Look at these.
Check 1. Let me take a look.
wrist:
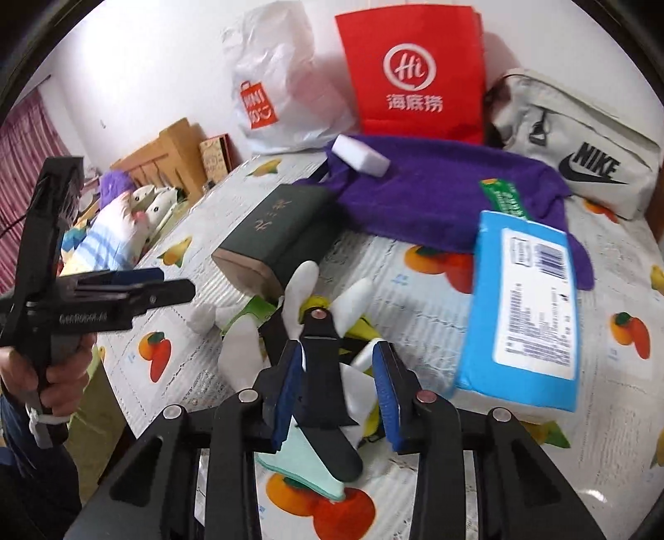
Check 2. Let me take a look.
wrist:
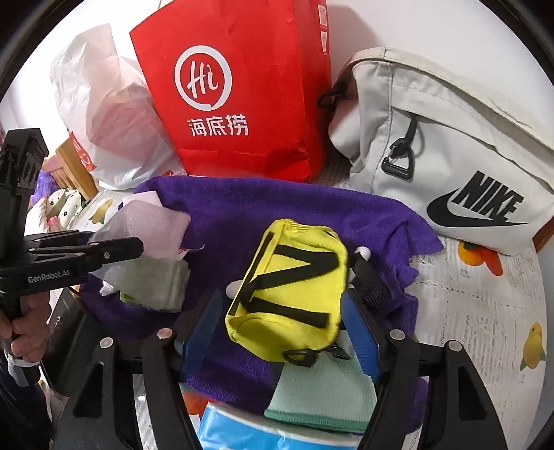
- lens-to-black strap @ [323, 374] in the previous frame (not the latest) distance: 5.5 inches
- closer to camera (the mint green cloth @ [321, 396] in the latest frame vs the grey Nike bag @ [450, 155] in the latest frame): the mint green cloth
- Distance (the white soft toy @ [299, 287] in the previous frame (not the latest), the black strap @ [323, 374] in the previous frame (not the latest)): 3.1 inches
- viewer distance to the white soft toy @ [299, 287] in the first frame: 7.7 inches
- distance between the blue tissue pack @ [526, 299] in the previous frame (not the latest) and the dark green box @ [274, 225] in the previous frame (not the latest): 8.5 inches
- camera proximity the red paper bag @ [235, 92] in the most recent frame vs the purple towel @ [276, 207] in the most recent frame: the red paper bag
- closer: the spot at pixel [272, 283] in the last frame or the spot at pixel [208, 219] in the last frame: the spot at pixel [272, 283] in the last frame
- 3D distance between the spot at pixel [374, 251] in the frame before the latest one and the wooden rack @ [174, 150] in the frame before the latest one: 36.5 inches
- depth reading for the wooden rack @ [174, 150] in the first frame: 28.6 inches
